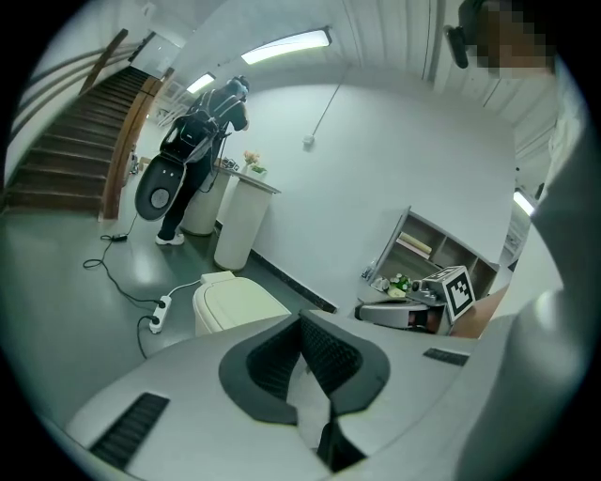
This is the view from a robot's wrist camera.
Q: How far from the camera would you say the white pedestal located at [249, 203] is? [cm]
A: 101.5 cm.
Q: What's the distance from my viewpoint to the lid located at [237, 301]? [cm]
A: 34.7 cm.
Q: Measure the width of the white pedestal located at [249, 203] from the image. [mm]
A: 282 mm.
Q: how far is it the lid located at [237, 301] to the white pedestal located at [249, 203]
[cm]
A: 83.1 cm.
